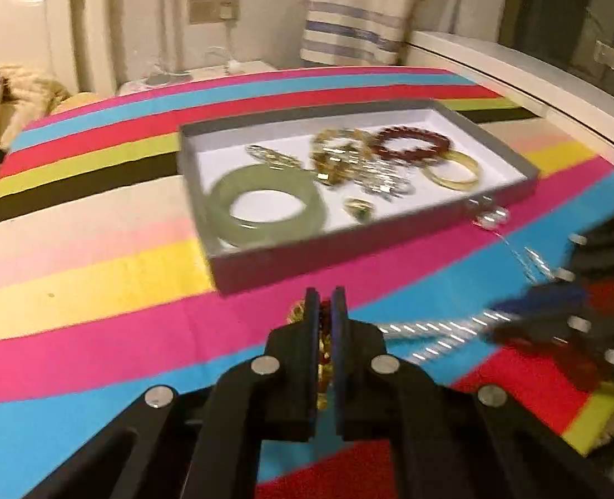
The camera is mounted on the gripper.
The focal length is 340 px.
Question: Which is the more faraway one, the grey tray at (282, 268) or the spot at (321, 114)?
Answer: The spot at (321, 114) lies farther out.

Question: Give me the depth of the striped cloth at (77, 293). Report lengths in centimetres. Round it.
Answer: That's 18 cm.

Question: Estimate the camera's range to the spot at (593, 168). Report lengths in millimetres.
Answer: I'd estimate 359 mm.

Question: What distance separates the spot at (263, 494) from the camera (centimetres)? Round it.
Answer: 12 cm or so.

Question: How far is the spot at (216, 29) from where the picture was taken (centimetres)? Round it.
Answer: I'd estimate 95 cm.

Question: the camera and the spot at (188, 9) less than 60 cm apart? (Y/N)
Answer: N

